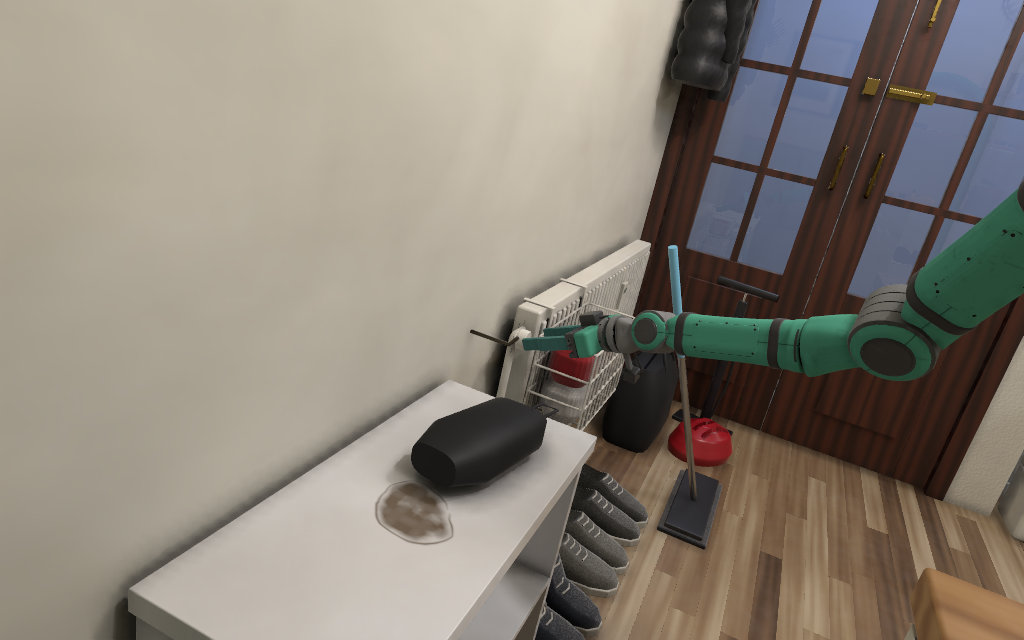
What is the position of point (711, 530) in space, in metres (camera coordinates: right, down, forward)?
(0.578, 0.610, 1.988)

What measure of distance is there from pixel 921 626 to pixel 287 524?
665mm

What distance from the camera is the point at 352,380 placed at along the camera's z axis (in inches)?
39.33

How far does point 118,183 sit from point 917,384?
2.576 meters

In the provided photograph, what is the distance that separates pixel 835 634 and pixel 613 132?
4.543 ft

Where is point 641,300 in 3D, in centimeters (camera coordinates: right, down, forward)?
(51.9, -7.8, 275.3)

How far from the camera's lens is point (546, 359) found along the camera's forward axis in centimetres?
158.6

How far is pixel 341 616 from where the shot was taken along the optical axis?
715mm

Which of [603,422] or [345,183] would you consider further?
[603,422]

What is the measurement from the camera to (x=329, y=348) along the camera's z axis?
91.7 centimetres

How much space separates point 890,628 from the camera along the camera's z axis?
174.0 centimetres

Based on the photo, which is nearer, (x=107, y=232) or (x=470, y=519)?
(x=107, y=232)

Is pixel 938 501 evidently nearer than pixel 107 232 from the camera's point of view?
No

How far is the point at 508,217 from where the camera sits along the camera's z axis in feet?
4.439

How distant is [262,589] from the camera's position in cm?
72.7

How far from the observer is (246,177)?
684 mm

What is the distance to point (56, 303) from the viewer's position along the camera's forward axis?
0.542 m

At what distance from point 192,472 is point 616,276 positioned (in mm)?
1459

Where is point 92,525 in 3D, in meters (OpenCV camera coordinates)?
(-0.394, 0.193, 0.645)

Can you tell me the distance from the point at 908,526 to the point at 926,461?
348 mm

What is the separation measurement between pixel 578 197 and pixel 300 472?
1056 millimetres

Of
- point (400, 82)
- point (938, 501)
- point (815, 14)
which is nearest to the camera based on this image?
point (400, 82)

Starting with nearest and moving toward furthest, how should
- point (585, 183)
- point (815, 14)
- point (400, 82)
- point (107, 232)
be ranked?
1. point (107, 232)
2. point (400, 82)
3. point (585, 183)
4. point (815, 14)
